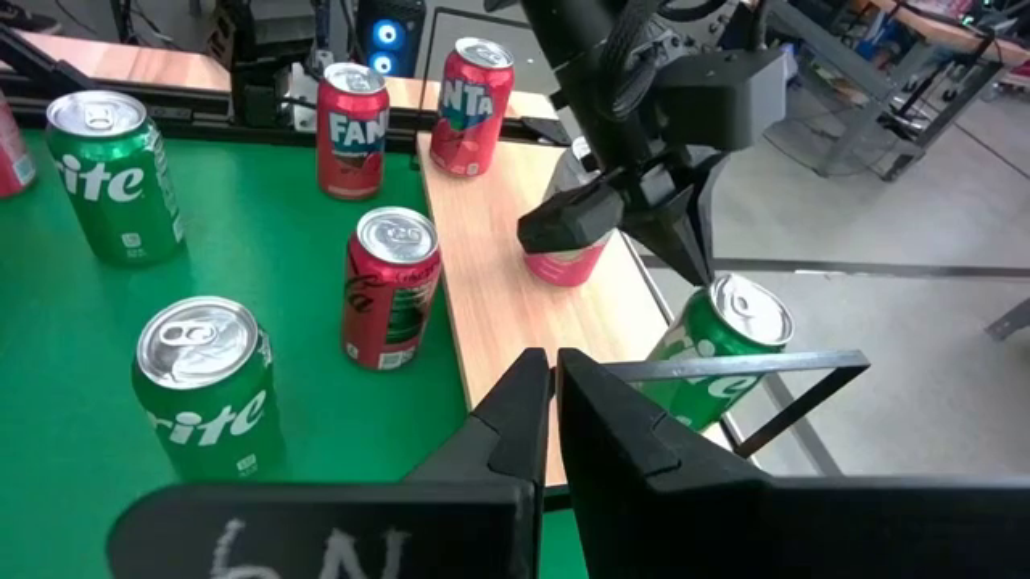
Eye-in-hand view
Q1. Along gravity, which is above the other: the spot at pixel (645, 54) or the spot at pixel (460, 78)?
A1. The spot at pixel (645, 54)

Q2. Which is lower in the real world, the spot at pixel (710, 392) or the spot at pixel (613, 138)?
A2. The spot at pixel (710, 392)

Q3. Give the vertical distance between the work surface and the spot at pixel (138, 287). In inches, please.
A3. 0.0 inches

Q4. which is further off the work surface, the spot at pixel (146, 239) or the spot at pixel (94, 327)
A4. The spot at pixel (146, 239)

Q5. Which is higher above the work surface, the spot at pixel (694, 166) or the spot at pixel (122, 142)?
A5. The spot at pixel (694, 166)

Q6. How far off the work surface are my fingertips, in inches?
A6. 10.9 inches

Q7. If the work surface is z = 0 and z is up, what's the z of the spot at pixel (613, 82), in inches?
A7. 10.1 inches

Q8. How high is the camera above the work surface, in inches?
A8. 14.3 inches

